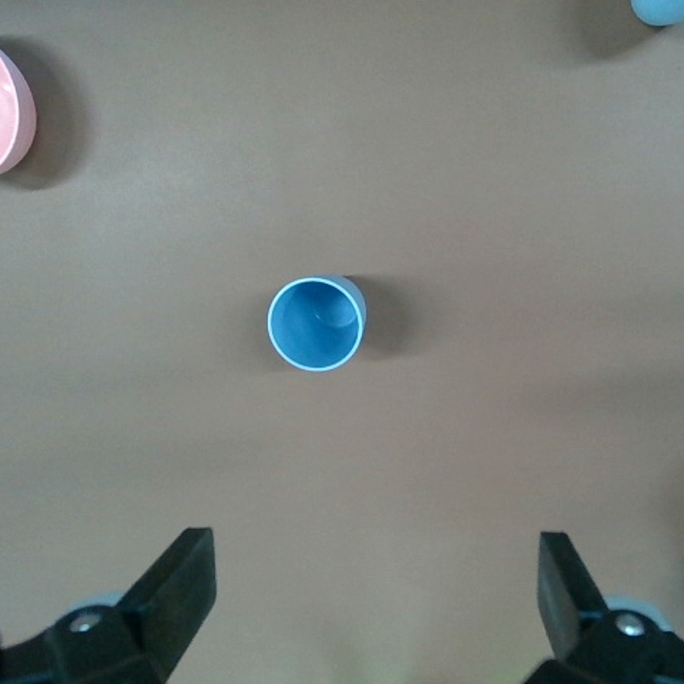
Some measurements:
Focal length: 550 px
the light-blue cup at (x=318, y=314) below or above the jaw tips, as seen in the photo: above
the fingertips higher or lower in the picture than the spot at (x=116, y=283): lower
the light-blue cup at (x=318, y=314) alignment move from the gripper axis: 8.7 cm to the left, 4.4 cm up
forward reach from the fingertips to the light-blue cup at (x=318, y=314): 40.4 cm
